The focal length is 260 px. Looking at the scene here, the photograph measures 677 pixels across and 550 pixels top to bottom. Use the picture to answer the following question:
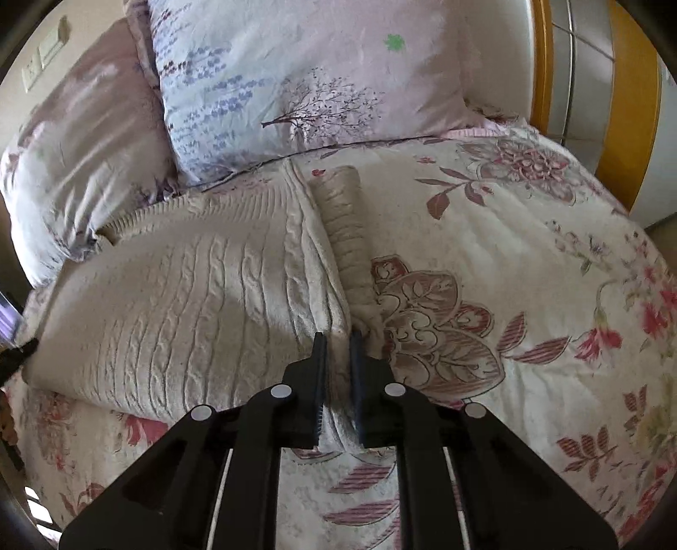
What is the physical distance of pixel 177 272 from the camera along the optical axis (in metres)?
0.167

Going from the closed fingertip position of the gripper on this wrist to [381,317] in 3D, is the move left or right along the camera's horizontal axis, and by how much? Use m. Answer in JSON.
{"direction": "right", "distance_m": 0.023}

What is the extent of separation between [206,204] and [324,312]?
21.5 cm

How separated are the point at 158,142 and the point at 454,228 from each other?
0.375 meters

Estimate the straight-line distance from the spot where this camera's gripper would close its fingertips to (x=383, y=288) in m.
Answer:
0.049

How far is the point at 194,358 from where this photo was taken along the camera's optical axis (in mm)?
117

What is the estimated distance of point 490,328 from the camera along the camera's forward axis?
0.414ft

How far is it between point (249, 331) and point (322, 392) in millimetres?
63

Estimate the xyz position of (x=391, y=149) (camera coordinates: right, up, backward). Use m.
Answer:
(0.063, 0.148, -0.279)

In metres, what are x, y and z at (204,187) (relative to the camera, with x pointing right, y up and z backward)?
(-0.177, 0.118, -0.301)

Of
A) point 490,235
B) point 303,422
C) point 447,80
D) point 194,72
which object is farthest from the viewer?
point 447,80

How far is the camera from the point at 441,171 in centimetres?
23.7

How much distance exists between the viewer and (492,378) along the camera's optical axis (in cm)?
10.9

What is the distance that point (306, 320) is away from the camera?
0.125 m

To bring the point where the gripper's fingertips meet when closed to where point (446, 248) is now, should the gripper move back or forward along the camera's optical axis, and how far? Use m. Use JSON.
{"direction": "forward", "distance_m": 0.041}

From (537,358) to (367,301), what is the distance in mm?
105

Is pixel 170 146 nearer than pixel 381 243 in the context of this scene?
No

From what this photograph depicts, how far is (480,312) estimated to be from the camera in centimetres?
13.4

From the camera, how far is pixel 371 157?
27.4 cm

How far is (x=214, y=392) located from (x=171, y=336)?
0.156 feet

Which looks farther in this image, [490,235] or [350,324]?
[490,235]

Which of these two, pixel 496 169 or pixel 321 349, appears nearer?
pixel 321 349

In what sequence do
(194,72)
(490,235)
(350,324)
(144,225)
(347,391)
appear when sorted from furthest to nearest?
(144,225), (194,72), (490,235), (350,324), (347,391)

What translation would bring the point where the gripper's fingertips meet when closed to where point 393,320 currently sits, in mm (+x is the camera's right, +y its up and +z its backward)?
(30, 12, -14)

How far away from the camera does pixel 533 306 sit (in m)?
0.128

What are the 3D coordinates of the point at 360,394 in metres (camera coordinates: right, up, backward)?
(0.007, -0.038, -0.077)

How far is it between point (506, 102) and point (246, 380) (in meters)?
0.586
